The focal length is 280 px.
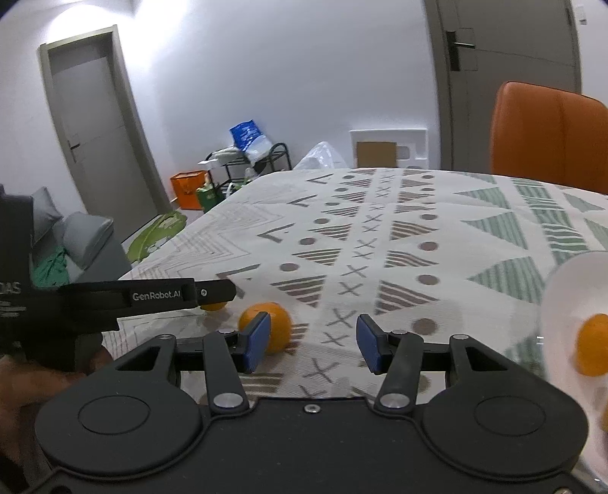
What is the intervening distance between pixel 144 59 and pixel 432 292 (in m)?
2.862

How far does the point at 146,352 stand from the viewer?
74mm

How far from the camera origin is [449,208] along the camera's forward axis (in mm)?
302

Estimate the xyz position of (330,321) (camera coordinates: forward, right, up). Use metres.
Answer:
(0.210, 0.013, -0.053)

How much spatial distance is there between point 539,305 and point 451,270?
8.5 centimetres

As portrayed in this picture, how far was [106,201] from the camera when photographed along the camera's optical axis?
6.581 ft

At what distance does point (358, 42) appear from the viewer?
1247 millimetres

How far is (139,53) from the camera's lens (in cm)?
173.7

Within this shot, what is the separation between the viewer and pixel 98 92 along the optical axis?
1.647 meters

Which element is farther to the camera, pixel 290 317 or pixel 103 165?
pixel 103 165

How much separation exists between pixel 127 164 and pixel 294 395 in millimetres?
2751

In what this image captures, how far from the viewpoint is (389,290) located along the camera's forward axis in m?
0.219

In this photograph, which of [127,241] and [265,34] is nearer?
[265,34]

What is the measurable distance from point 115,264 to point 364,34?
1.865 meters

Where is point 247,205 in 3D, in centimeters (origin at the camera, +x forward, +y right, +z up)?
(42.8, -10.0, 7.1)

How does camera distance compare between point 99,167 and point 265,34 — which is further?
point 99,167

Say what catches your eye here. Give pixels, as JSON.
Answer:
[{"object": "white bowl", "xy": [570, 281]}]

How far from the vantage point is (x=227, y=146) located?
2.027 metres
